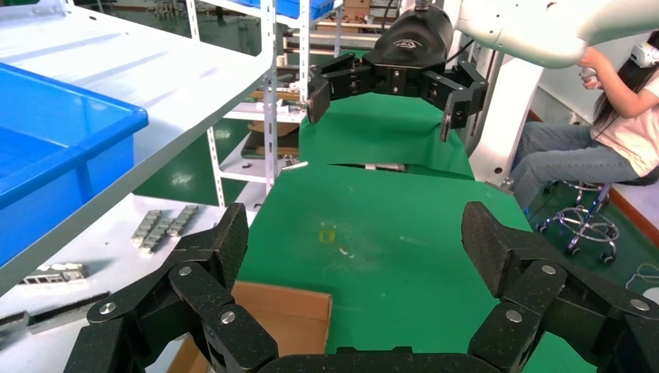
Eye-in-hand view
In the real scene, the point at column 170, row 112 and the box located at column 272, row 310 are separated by 33 cm, point to point.
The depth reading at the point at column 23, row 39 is 51 cm.
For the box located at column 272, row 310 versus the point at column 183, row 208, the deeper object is the point at column 183, row 208.
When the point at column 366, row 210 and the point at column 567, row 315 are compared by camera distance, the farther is the point at column 366, row 210.
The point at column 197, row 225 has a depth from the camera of 89 cm.
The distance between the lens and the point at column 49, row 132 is 35 cm.
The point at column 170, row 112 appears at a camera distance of 46 cm.
